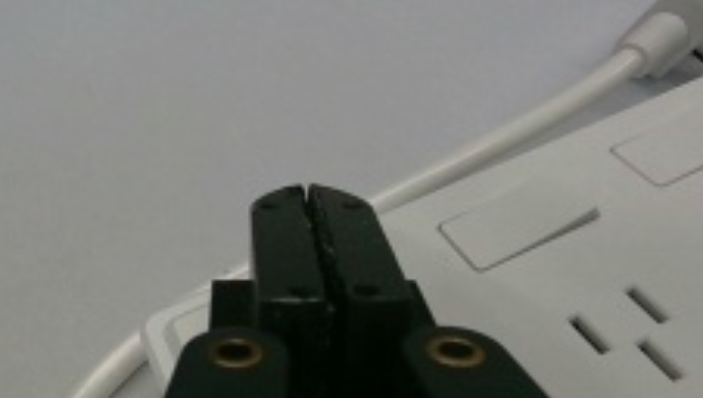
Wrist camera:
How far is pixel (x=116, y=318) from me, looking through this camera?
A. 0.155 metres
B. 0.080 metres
A
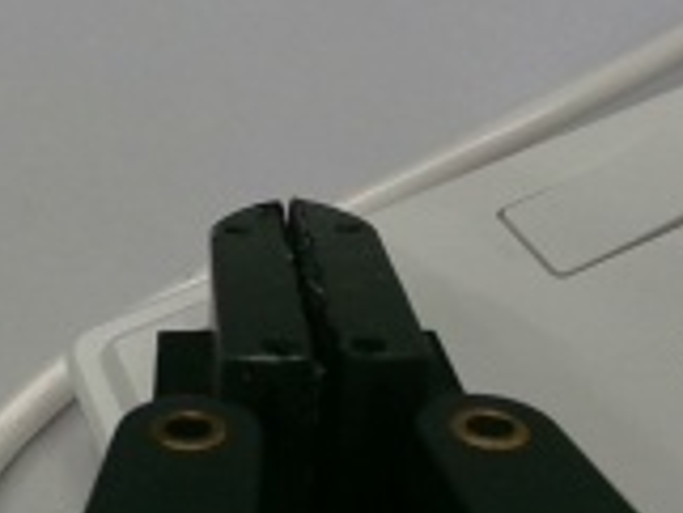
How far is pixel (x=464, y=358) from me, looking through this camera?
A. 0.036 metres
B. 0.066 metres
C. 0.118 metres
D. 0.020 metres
C
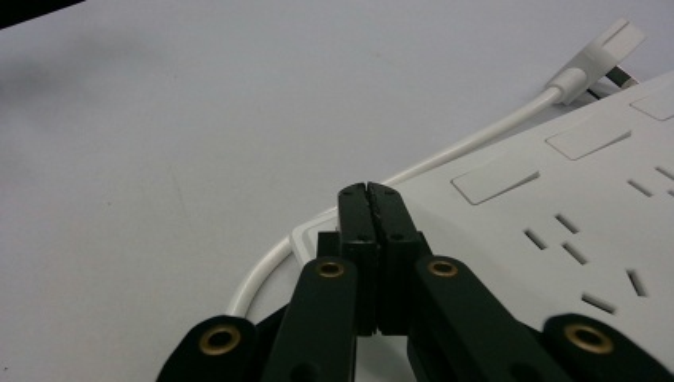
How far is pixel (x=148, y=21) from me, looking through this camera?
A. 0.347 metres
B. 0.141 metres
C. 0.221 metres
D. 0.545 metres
A
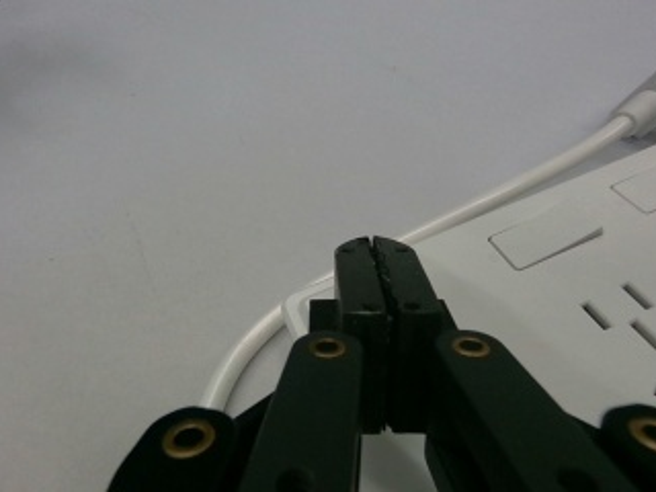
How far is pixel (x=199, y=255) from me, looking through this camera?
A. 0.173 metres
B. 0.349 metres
A
